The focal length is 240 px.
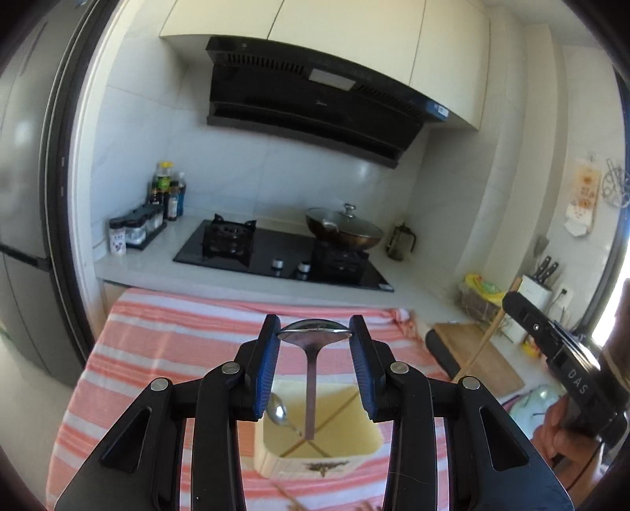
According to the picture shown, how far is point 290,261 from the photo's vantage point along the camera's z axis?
854 mm

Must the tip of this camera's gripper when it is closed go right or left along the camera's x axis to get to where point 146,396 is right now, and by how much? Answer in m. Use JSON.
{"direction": "left", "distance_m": 0.051}

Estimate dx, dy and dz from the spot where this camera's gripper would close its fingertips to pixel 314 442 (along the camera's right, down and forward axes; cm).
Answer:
(0.2, 25.4, 17.4)

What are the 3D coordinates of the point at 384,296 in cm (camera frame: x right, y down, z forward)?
(24.4, 12.3, 79.9)

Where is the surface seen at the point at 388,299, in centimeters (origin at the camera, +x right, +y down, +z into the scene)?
(25.4, 13.2, 78.7)

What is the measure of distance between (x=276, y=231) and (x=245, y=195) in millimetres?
227

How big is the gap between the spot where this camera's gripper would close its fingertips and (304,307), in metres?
0.549

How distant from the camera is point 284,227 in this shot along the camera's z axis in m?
1.163

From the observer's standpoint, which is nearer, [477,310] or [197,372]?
[197,372]

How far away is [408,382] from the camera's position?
6.5cm

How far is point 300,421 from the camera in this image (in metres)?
0.309

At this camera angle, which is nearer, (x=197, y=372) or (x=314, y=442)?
(x=314, y=442)

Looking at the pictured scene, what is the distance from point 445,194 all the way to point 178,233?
1142mm

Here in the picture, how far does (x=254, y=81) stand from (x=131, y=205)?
0.647m

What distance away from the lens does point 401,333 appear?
705mm

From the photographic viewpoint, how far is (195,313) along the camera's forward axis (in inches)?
21.62

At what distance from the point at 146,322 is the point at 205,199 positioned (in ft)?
2.401

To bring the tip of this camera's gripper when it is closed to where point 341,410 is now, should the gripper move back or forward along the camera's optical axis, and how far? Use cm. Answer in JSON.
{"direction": "forward", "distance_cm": 19.3}

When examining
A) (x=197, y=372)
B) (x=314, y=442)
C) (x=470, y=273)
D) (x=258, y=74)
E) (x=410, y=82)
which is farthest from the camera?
(x=470, y=273)

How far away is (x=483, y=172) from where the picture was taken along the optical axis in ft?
2.435

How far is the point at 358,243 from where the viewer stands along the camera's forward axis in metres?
0.848

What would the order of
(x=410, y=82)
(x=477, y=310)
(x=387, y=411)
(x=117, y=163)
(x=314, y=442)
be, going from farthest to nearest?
(x=477, y=310) → (x=410, y=82) → (x=117, y=163) → (x=314, y=442) → (x=387, y=411)

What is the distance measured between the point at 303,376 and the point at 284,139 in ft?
3.166

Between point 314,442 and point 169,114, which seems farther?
point 169,114

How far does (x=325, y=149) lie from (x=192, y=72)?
0.763 metres

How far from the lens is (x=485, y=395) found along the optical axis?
0.052 metres

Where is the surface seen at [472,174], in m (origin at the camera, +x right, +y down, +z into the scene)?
(0.659, -0.353, 0.800)
